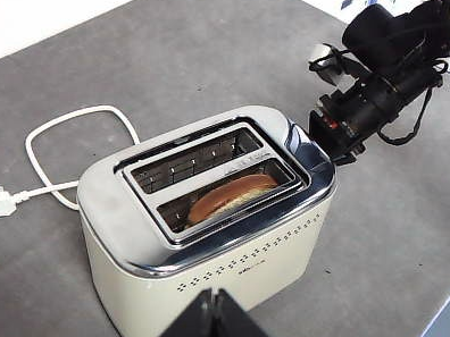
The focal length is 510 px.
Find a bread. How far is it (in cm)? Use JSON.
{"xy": [233, 194], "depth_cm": 48.2}
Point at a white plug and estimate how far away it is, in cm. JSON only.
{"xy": [1, 203], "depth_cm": 66.1}
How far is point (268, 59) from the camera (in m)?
0.94
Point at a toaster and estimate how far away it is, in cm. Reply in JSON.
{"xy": [152, 257], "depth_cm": 43.5}
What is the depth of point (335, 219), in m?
0.71
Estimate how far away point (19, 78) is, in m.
0.85
